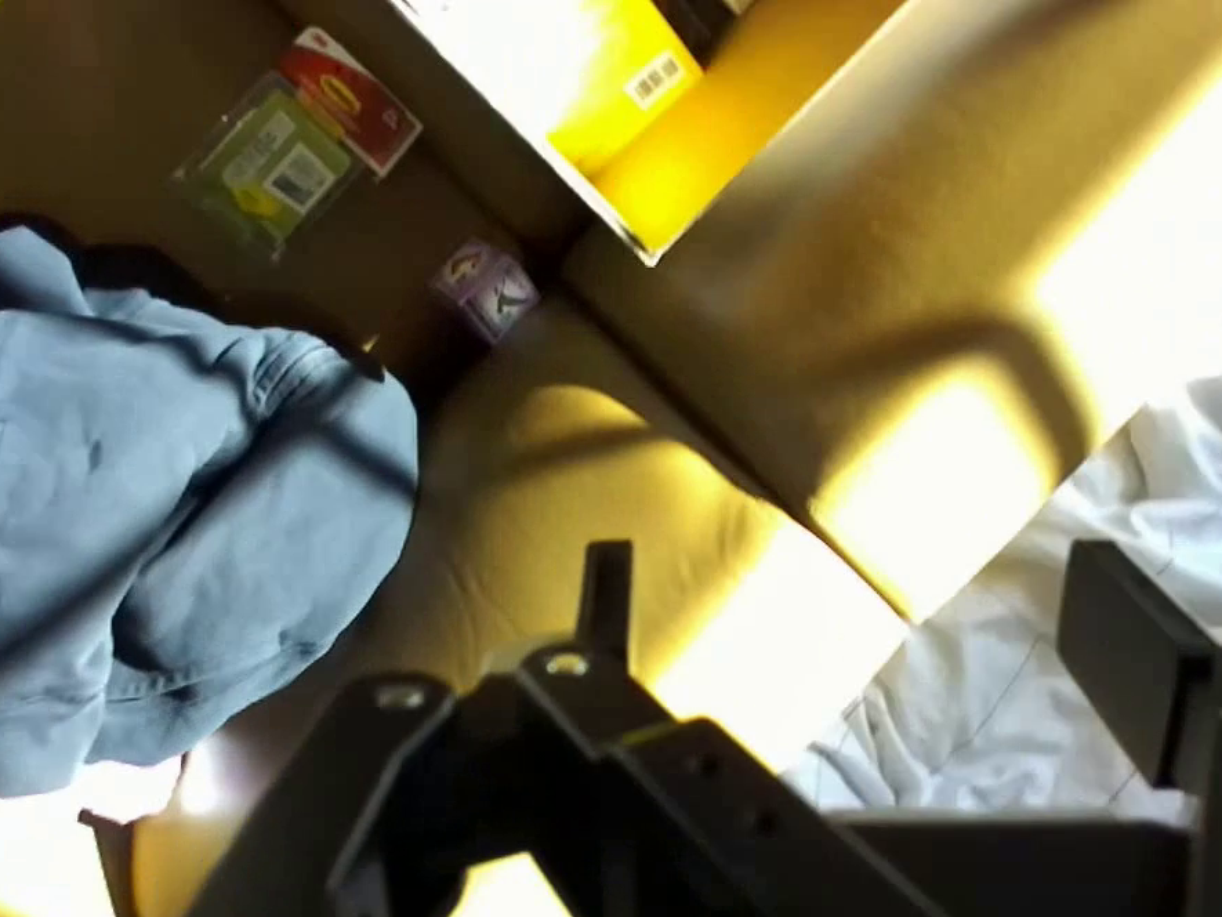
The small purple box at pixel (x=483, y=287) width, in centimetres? It measures about 8.2 cm.
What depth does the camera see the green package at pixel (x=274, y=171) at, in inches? Maybe 32.1 in.
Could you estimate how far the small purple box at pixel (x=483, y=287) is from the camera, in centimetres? About 89.9 cm from the camera.
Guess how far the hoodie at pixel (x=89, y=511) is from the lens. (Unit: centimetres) Around 68.5 cm.
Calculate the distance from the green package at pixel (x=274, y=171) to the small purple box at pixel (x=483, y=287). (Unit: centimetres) Somewhere around 19.0 cm.
